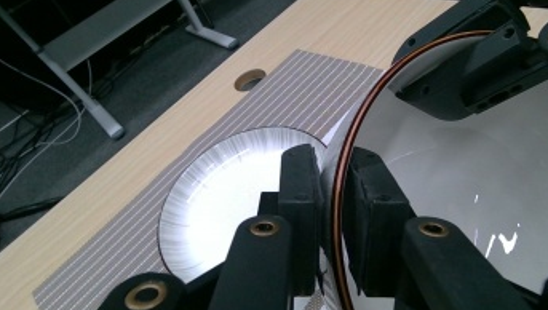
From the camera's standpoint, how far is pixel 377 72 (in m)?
0.42

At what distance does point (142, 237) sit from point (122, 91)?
6.190ft

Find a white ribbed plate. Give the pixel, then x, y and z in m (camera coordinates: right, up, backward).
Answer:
[216, 198], at (-0.060, -0.046, -0.370)

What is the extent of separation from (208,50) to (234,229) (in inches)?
73.75

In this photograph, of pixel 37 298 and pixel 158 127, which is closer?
pixel 37 298

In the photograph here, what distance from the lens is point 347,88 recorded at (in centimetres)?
42.4

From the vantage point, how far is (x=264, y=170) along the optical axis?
0.37m

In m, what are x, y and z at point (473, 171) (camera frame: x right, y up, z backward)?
(0.086, -0.007, -0.143)

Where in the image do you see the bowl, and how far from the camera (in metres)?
(504, 198), 0.139 metres

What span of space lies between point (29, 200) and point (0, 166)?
1.469 feet

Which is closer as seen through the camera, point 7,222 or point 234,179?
point 234,179

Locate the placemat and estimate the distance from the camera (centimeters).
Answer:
[312, 93], 44.1 centimeters

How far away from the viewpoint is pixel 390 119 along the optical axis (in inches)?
4.87

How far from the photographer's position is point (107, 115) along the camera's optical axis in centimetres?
183.2

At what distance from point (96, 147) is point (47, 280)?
1.49 m

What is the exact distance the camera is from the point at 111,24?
1.88m

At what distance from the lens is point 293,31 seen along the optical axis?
559 mm

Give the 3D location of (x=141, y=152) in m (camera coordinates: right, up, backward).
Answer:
(-0.179, 0.003, -0.486)

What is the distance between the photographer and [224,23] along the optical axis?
2211mm

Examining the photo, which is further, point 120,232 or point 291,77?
point 291,77
